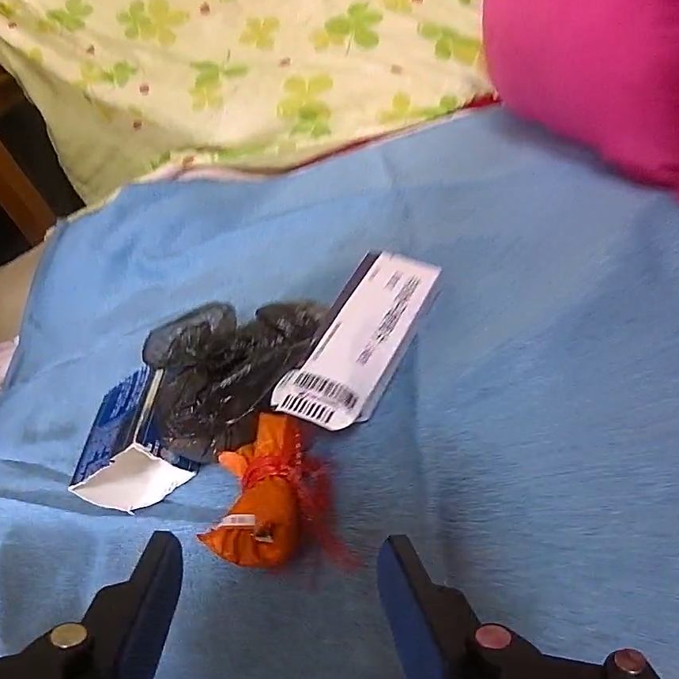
(1) Depth-wise, which is further back, the white barcode label card at [335, 389] or the clover-print quilt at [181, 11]?
Solution: the clover-print quilt
(2) Does the white barcode label card at [335, 389] fit in 2 centimeters of space side to side?
Solution: no
